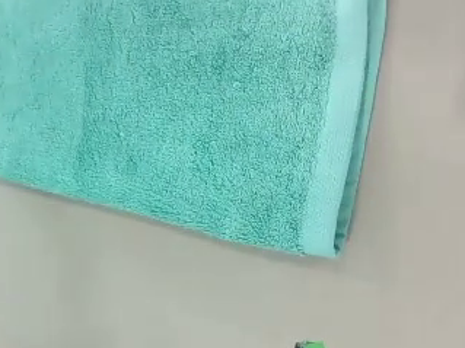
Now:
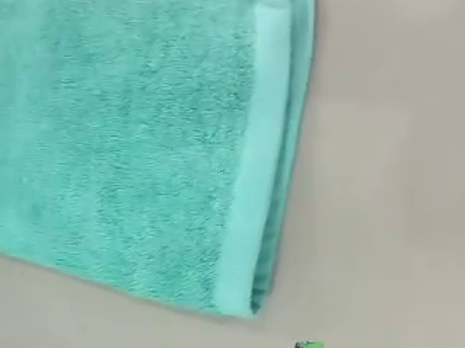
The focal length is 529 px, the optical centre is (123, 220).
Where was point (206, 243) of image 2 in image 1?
[294, 188]
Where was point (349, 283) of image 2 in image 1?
[419, 225]
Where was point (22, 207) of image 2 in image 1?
[119, 159]
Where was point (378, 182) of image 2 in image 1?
[444, 135]
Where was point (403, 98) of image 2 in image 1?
[464, 61]
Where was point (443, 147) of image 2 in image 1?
out of view
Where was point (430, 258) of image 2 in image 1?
out of view
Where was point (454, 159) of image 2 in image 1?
out of view
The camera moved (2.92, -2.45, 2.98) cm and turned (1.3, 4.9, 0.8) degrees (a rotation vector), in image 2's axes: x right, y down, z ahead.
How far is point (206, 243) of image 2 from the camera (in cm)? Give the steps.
Match in image 1: (294, 188)
Lens distortion: too large to triangulate
Estimated depth ≈ 27.1 cm
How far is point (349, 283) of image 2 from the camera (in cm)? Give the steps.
Match in image 1: (419, 225)
Lens distortion: too large to triangulate
Estimated depth ≈ 24.6 cm
